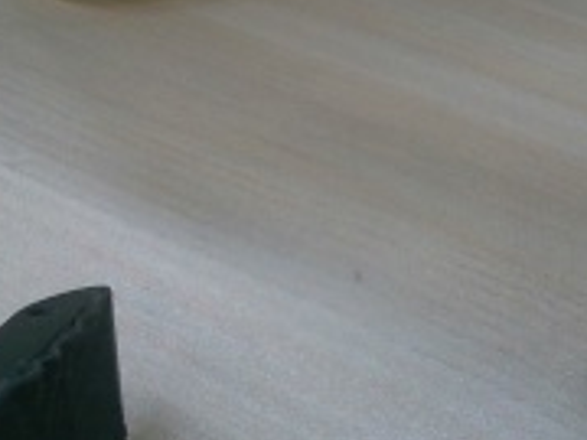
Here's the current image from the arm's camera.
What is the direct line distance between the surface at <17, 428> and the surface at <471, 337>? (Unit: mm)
About 67 mm.

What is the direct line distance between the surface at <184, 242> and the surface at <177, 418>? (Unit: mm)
About 31 mm.

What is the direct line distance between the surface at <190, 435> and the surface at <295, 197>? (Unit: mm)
About 45 mm.

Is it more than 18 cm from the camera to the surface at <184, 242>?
Nope.

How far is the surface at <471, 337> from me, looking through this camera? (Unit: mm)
About 108 mm.

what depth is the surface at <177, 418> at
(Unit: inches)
About 4.1 in.

